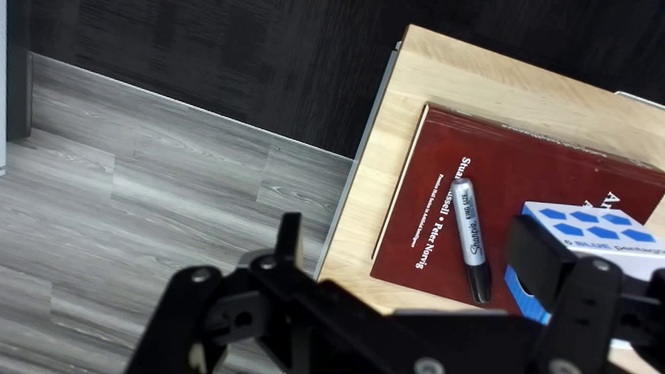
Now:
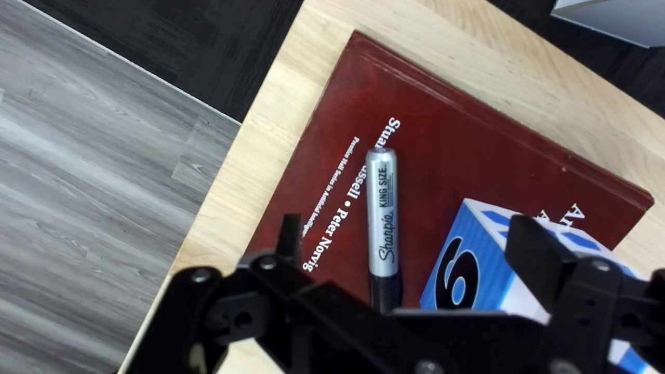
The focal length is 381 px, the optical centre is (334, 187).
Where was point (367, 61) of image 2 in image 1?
[440, 124]
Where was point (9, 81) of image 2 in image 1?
[117, 147]
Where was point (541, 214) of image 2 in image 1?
[585, 203]
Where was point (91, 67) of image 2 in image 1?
[177, 122]
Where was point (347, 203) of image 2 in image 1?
[441, 218]
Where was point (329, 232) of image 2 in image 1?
[431, 240]
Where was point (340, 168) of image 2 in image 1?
[432, 196]
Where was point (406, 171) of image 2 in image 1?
[480, 191]
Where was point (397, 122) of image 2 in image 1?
[468, 160]
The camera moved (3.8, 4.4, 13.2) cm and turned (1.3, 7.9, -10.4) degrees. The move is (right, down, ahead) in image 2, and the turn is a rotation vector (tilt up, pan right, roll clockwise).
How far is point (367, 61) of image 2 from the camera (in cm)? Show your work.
Match in image 1: (440, 124)
Lens distortion: small
Corrected for the turn = (440, 124) rotated by (-1.3, -7.9, 10.4) degrees = (394, 149)
Parallax in y = 149 − 61 = 88 px
Pixels from centre = 149 − 187 = -38 px
Depth = (focal length × move down − pixels from centre × move ahead) / parallax = (381 × 4.4 − (-38) × 13.2) / 88 = (1676.4 − (-501.6)) / 88 = 2178 / 88 = 24.8 cm
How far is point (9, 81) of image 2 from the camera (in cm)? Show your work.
Match in image 1: (117, 147)
Lens distortion: small
Corrected for the turn = (117, 147) rotated by (-1.3, -7.9, 10.4) degrees = (54, 105)
Parallax in x = 54 − 9 = 45 px
Pixels from centre = 54 − 334 = -280 px
Depth = (focal length × move right − pixels from centre × move ahead) / parallax = (381 × 3.8 − (-280) × 13.2) / 45 = (1447.8 − (-3696)) / 45 = 5143.8 / 45 = 114.3 cm
